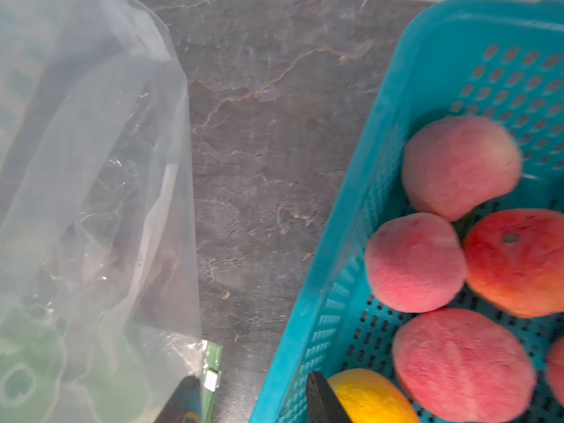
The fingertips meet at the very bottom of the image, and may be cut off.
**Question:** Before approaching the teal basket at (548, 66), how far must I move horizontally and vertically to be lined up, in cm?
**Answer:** Right by 17.7 cm and up by 10.0 cm.

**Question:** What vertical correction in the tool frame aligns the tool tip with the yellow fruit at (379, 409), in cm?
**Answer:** Down by 8.7 cm.

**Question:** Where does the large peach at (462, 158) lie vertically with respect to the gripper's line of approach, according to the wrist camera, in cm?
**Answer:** Up by 4.9 cm.

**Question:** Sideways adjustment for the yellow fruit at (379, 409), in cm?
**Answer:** Right by 8.2 cm.

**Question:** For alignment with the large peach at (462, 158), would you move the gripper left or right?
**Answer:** Right.

